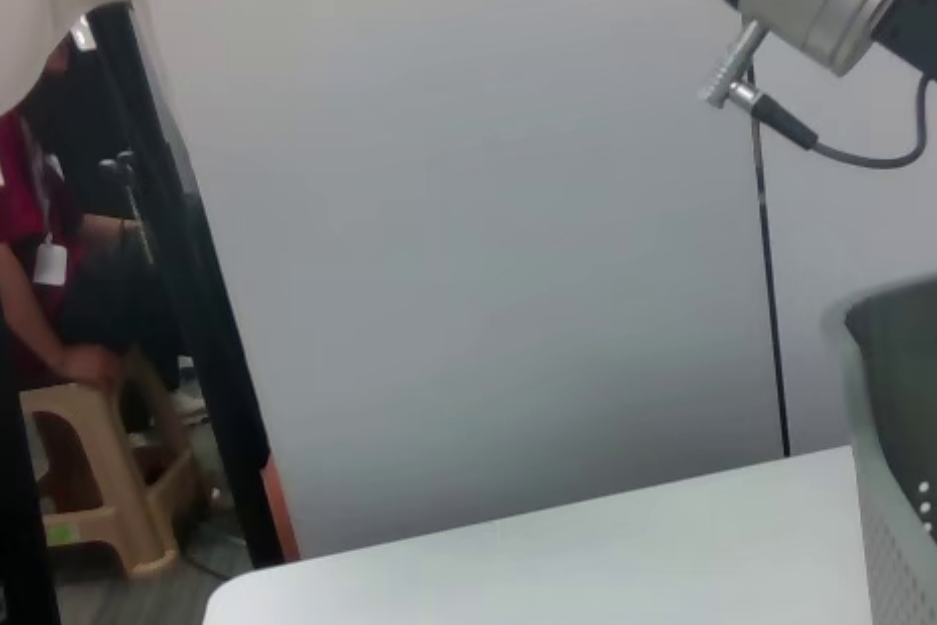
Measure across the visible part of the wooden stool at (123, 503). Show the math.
Actual size ≈ 44.2 cm
Edges: (81, 386), (148, 572)
Apparent size = √((148 - 81)² + (572 - 386)²) = 198 px
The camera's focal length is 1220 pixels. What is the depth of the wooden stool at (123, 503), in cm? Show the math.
Depth = focal length · actual size / apparent size = 1220 · 44.2 / 198 = 272.3 cm
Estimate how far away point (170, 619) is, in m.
2.472
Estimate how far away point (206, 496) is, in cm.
295.0
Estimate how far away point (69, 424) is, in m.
2.701
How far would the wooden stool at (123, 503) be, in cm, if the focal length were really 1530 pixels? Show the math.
Depth = focal length · actual size / apparent size = 1530 · 44.2 / 198 = 341.5 cm
